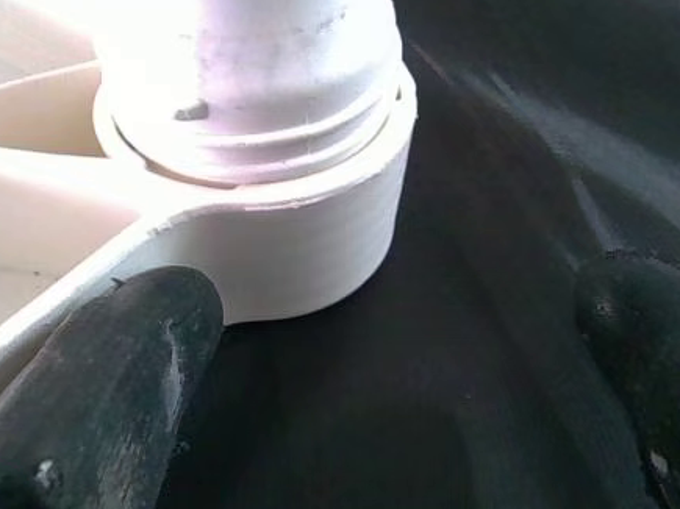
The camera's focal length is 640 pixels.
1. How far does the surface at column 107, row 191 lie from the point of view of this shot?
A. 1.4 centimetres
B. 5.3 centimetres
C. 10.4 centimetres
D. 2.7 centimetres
C
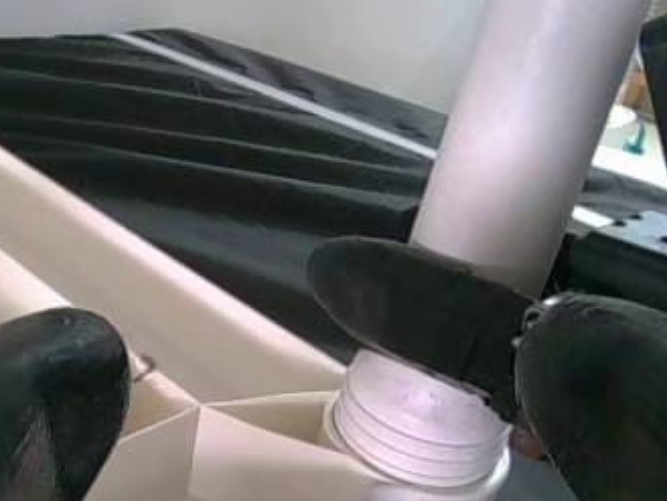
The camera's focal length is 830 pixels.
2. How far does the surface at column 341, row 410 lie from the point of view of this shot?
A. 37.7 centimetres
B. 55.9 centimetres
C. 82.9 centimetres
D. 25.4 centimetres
D
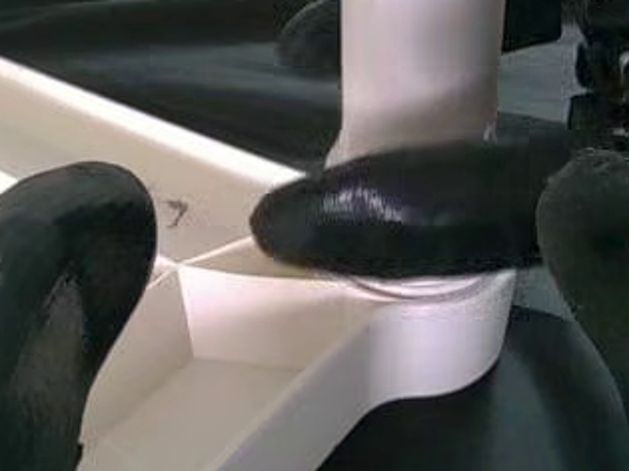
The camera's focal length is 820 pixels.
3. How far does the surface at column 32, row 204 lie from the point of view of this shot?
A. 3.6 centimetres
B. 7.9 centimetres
B
